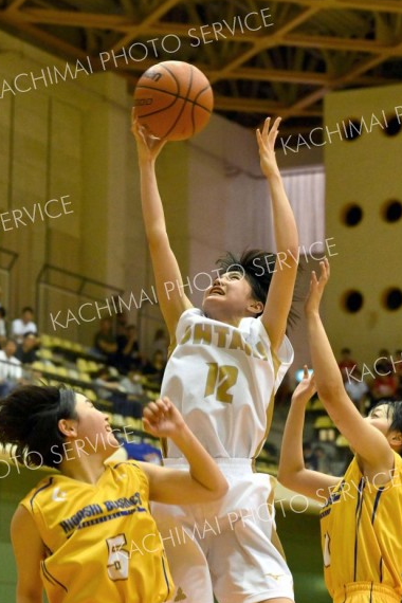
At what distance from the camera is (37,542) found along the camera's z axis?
12.2 ft

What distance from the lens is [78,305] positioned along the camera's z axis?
1620cm

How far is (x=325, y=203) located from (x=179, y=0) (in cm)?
397

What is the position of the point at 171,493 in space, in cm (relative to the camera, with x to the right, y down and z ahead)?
(-9, 62, 387)

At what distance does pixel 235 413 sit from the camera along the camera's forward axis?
408 centimetres

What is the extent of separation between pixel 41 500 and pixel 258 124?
56.6ft

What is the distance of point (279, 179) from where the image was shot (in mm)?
4268

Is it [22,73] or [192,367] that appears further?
[22,73]

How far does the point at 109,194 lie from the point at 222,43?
116 inches

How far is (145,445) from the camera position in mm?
11044

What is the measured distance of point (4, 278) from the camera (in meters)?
15.2

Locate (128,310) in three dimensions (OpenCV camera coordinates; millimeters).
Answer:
(-1036, 129, 17063)

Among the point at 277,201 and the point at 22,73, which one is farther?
the point at 22,73

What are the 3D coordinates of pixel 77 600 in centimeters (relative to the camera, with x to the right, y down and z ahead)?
(-38, 91, 363)

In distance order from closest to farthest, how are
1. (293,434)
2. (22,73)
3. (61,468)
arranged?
1. (61,468)
2. (293,434)
3. (22,73)

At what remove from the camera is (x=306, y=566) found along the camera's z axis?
11.4 m

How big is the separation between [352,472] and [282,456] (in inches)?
15.2

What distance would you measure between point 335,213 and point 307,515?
6645 millimetres

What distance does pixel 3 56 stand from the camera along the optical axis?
1555 cm

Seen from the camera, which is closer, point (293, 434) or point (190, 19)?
point (293, 434)

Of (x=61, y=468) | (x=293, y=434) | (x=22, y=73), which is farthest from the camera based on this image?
(x=22, y=73)

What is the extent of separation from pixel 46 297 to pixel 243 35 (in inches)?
177

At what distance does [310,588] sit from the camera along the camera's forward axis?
1129 centimetres
